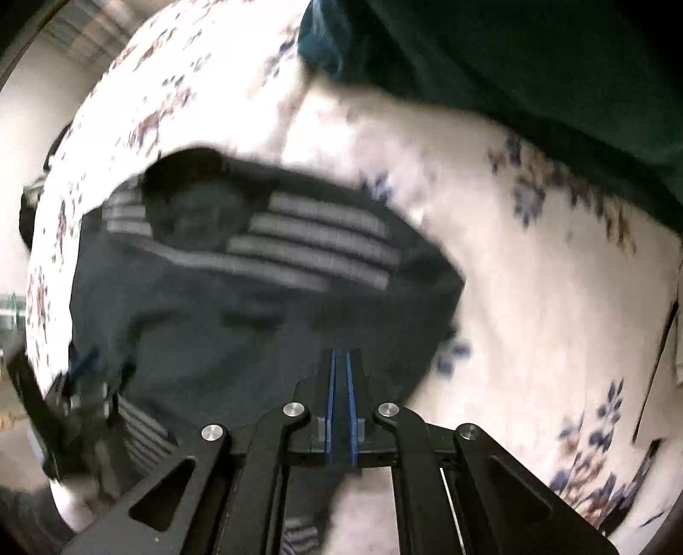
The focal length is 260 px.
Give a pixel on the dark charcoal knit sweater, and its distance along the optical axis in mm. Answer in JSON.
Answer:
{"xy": [239, 325], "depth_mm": 178}

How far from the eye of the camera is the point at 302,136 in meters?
0.229

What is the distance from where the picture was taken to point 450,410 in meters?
0.186

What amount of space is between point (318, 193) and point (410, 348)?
0.128m

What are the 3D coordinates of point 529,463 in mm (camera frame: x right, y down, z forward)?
(182, 172, 164)

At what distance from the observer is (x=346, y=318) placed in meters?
0.170

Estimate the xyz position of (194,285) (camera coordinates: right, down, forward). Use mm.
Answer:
(-119, -1, 192)

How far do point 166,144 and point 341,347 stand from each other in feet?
1.142

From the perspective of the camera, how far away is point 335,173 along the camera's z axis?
21.7 centimetres

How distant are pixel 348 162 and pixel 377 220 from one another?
2.89 inches

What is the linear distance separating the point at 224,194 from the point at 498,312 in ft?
0.810

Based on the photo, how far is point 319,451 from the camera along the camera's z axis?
2.28 inches

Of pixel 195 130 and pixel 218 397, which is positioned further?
pixel 195 130

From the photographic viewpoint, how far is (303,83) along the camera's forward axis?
0.775ft

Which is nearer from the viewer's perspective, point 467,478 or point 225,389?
point 467,478

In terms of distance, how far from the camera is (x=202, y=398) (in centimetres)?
15.9

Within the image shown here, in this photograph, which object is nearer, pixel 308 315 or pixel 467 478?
pixel 467 478

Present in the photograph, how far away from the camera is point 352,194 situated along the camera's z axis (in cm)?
18.8
